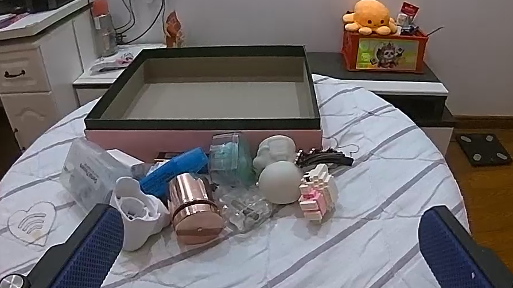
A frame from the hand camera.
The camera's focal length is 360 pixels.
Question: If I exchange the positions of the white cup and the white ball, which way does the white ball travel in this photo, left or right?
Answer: left

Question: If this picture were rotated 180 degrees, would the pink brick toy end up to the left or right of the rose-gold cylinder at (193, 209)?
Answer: left

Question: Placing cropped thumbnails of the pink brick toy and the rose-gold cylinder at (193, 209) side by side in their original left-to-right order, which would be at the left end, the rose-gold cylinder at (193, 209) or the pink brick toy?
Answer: the rose-gold cylinder

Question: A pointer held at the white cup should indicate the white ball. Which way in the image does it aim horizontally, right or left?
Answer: right

